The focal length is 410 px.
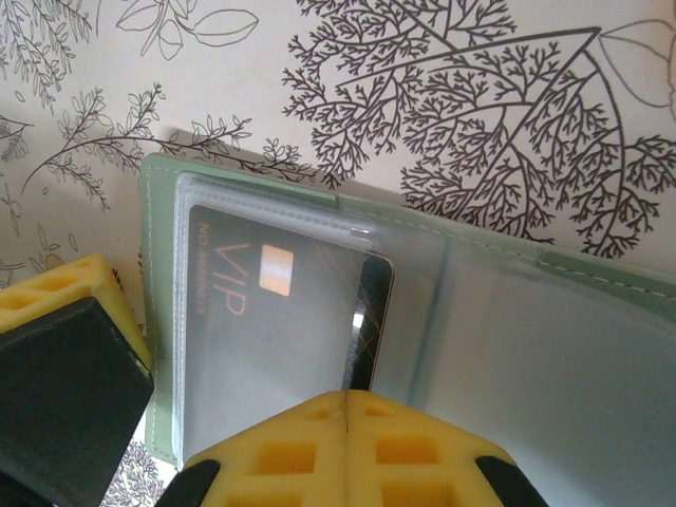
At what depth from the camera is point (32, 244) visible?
16.3cm

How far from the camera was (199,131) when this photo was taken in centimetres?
11.2

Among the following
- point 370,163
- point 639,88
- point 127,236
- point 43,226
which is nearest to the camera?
point 639,88

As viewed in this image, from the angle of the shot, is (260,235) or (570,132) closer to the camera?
(570,132)

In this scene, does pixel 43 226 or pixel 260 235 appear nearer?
pixel 260 235

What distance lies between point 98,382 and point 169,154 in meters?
0.06

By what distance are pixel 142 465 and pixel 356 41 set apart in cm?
16.8

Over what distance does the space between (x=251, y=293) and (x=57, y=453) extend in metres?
0.06

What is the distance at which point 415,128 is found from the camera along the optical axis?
8.6 centimetres

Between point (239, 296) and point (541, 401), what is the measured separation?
7.3 centimetres

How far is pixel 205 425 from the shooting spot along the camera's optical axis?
0.412 ft

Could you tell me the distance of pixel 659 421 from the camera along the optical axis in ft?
0.24

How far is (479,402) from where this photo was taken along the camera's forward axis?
0.09m

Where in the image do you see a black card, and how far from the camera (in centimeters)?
(263, 317), 10.4 centimeters

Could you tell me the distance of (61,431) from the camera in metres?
0.10

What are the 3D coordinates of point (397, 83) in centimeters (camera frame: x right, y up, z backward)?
(1.2, 3.5, -8.6)

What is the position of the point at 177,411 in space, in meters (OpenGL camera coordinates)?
(-0.053, -0.051, -0.132)

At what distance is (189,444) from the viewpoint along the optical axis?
0.437 feet
